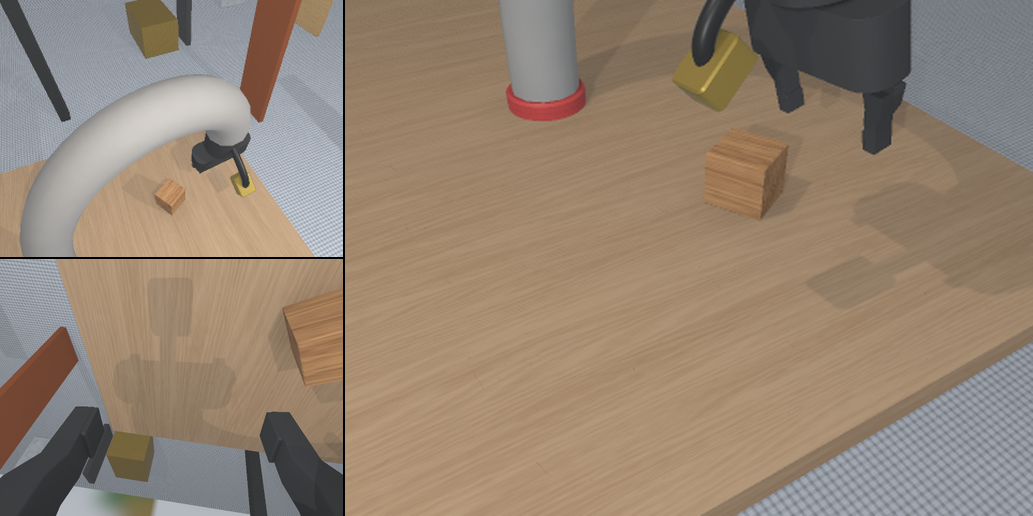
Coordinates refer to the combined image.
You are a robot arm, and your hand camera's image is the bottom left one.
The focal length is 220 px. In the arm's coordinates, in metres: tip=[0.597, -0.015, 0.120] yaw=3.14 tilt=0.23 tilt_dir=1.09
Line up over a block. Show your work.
Block: pixel (339, 335)
Spot straight below the gripper: (201, 292)
Gap right in the image ~ 0.102 m
Gap up in the image ~ 0.001 m
Image right, in the arm's axes = (cos(yaw), sin(yaw)) = (cos(3.14), sin(3.14)) = (-1.000, 0.002)
Image up, in the arm's axes = (-sin(yaw), cos(yaw)) = (-0.002, -1.000)
Move = gap right * image right + gap up * image up = 0.102 * (-1.000, 0.002) + 0.001 * (-0.002, -1.000) = (-0.102, -0.001) m
New position = tip + move = (0.597, -0.015) + (-0.102, -0.001) = (0.495, -0.016) m
Distance to move = sqrt((-0.102)**2 + (-0.001)**2) = 0.102 m
Lined up already (within 0.02 m)? 0.102 >= 0.02, so no
